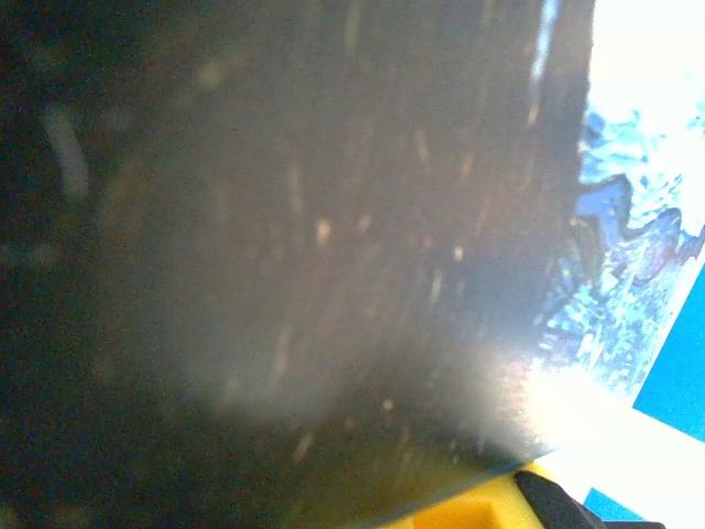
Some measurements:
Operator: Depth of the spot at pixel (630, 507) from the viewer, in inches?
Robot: 21.6
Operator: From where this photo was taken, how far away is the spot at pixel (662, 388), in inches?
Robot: 20.4
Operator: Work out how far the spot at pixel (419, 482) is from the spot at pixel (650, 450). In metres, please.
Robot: 0.638
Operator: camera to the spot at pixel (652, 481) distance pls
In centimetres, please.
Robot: 53.2
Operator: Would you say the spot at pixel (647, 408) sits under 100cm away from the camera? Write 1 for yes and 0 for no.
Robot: 1
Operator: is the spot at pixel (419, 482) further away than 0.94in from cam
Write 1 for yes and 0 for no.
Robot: 1
